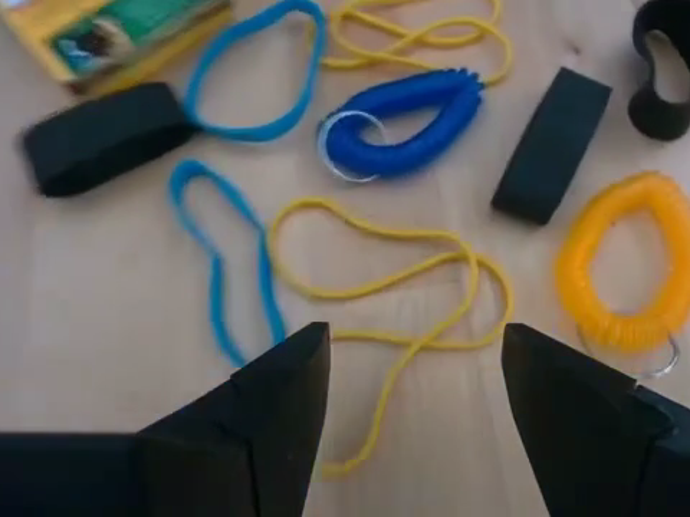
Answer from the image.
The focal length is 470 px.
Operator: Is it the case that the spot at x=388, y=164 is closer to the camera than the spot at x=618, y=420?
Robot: nope
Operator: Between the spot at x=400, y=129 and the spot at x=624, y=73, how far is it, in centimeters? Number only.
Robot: 8.9
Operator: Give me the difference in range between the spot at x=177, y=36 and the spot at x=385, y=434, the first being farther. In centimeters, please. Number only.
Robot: 5.4
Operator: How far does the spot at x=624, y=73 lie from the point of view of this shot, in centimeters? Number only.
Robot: 17.0
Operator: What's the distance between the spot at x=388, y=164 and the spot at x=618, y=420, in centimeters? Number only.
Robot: 11.1
